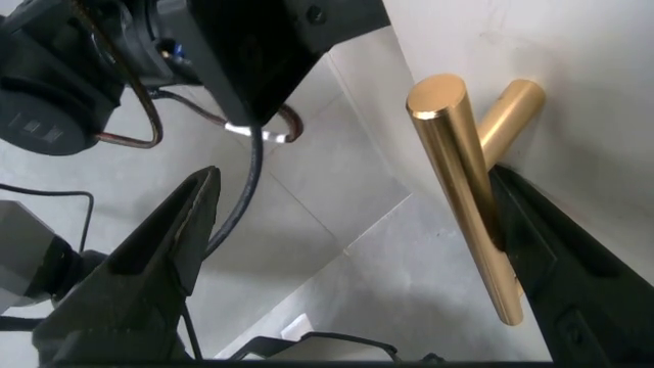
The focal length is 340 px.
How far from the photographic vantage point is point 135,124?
508 millimetres

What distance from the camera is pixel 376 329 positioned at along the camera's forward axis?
73.5 centimetres

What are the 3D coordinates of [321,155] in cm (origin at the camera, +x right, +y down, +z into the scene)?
(-0.7, -5.3, 64.8)

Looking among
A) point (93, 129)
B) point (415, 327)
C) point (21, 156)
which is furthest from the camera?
point (415, 327)

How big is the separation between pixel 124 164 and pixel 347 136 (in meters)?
0.39

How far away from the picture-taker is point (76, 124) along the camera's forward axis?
0.565ft

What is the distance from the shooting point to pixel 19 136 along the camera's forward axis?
17.5 cm

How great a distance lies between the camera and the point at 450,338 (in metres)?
0.65

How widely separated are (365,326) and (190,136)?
55.2 cm

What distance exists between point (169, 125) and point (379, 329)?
59.3 cm

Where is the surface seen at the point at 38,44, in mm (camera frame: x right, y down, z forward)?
(-132, -64, 151)

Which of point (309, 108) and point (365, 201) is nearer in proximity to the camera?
point (309, 108)

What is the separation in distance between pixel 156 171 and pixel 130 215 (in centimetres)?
11.0

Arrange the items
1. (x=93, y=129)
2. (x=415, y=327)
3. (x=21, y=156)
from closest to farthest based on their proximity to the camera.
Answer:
(x=93, y=129), (x=21, y=156), (x=415, y=327)

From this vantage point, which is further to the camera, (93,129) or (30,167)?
(30,167)

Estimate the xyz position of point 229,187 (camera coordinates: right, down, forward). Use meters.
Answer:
(-0.181, 0.008, 0.630)

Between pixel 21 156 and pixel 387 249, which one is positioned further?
pixel 387 249

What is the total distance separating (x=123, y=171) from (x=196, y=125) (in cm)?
14.5

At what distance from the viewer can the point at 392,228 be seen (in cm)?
83.8

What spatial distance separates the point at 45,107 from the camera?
0.16 meters

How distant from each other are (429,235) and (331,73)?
45.7cm

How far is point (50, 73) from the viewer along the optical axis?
6.23 inches

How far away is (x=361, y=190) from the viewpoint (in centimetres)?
74.9
